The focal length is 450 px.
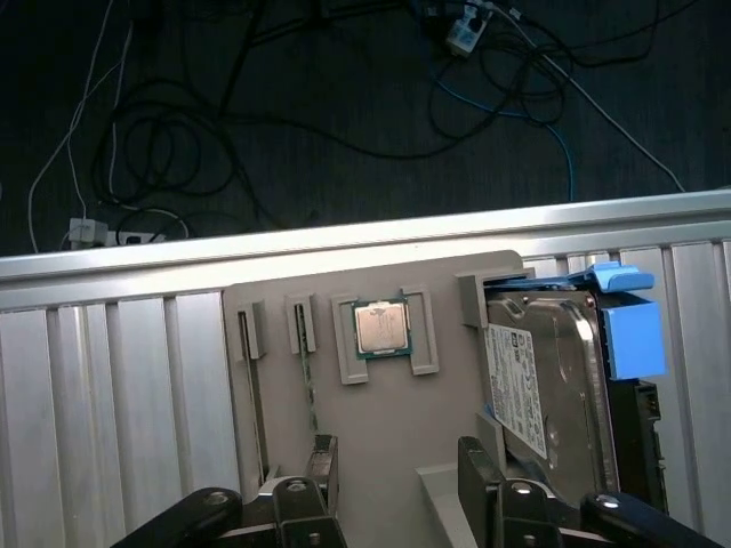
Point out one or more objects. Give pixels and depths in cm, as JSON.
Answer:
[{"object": "disk", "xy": [554, 394], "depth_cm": 19.7}, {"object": "processor chip", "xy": [379, 328], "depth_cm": 29.7}, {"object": "grey holder plate", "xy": [287, 389], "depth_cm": 30.4}, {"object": "blue bracket", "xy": [629, 335], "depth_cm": 16.0}]

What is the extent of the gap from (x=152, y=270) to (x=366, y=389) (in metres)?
0.169

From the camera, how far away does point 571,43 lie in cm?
118.7

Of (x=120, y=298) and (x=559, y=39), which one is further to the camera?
(x=559, y=39)

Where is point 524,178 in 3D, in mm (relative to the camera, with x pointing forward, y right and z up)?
(1173, 415, 262)

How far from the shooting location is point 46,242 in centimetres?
111.2

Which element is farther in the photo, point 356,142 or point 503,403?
point 356,142

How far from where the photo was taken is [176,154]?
1137 mm

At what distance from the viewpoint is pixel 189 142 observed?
3.737 feet

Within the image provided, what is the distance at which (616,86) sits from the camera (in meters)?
1.188

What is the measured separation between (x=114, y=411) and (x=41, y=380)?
0.175ft

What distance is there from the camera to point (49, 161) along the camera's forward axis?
1124 mm

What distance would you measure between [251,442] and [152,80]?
1.139 meters

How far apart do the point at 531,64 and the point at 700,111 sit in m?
0.473

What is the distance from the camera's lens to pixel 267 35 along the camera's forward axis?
3.781ft

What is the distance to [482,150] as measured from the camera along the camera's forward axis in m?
1.171

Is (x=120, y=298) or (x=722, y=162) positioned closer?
(x=120, y=298)

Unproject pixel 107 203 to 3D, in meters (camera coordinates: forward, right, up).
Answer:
(1.124, -0.646, 0.190)
